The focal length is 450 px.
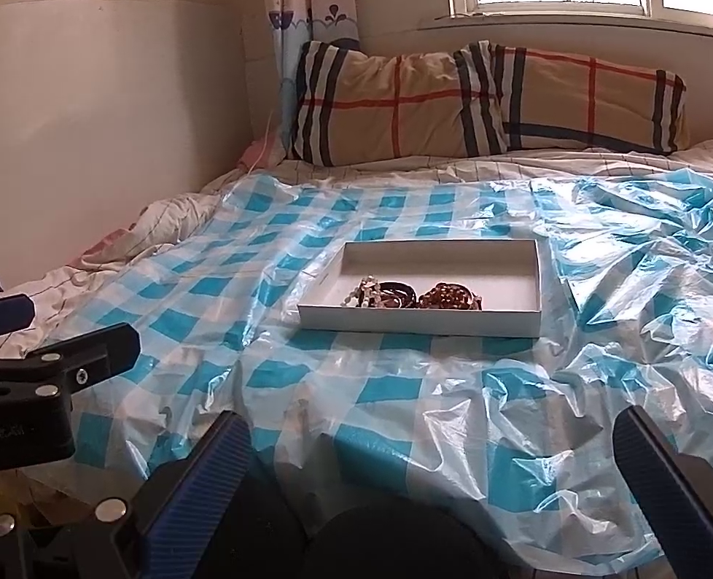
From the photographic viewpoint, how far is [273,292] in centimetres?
66.7

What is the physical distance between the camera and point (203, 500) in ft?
0.30

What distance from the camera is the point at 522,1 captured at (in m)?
1.27

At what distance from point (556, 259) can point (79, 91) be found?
1.10 m

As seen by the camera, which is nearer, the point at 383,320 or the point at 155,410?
the point at 155,410

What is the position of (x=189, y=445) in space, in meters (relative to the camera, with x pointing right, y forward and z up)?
(-0.164, 0.390, -0.146)

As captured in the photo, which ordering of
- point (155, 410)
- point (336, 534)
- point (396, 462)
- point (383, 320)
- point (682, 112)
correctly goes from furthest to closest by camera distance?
point (682, 112) > point (383, 320) > point (155, 410) > point (396, 462) > point (336, 534)

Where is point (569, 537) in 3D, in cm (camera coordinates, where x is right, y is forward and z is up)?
(13.3, 23.8, -16.5)

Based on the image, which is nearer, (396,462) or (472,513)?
(472,513)

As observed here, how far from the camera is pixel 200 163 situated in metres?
1.35

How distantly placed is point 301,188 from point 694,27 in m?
1.34

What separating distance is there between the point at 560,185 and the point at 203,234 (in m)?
0.81

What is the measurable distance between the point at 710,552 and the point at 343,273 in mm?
641

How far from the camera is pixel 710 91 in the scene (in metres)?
0.99

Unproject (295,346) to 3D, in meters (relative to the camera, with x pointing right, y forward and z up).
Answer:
(-0.072, 0.524, -0.067)

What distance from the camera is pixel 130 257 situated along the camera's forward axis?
858 millimetres

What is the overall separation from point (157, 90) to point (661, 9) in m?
1.64

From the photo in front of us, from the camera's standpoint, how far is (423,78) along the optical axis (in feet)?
3.90

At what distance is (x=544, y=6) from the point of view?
121.4 centimetres

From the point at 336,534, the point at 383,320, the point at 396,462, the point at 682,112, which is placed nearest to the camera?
the point at 336,534

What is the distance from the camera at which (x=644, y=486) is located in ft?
0.27

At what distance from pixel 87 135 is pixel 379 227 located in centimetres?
76.9

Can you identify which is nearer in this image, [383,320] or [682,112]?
[383,320]
